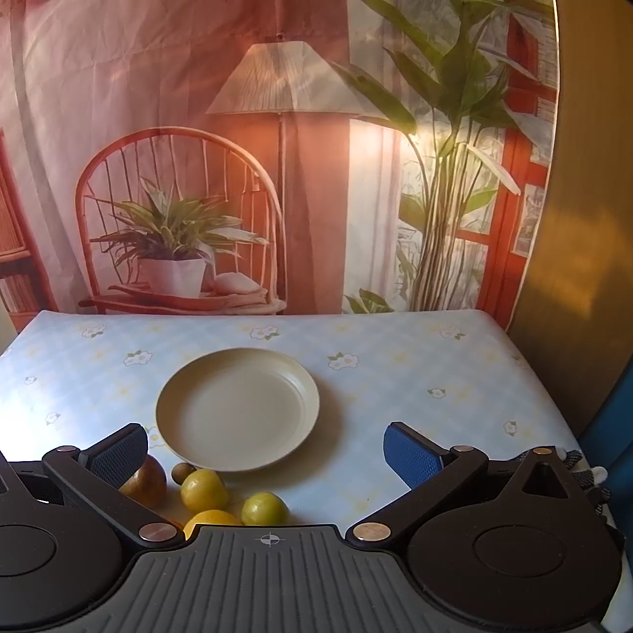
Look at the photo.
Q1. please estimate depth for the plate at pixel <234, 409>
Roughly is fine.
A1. Around 44 cm

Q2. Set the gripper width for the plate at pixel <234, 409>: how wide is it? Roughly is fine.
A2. Around 19 cm

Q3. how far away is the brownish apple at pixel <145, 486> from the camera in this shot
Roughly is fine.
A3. Around 31 cm

